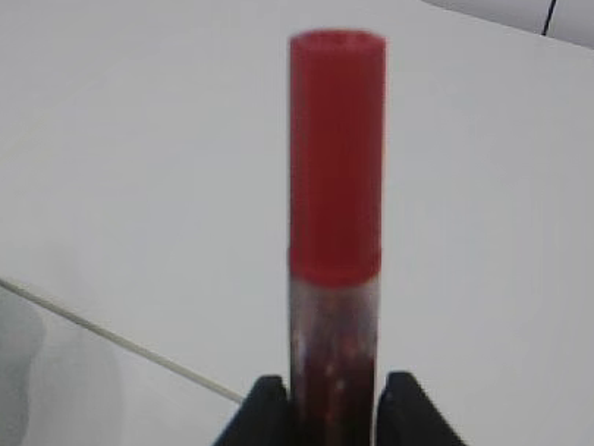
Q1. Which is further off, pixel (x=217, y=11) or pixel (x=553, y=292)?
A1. pixel (x=217, y=11)

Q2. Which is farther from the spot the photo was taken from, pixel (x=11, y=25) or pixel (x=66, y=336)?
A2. pixel (x=11, y=25)

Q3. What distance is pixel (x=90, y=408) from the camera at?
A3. 351 millimeters

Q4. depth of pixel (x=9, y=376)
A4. 365 millimeters

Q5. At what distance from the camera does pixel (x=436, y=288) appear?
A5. 430 millimeters

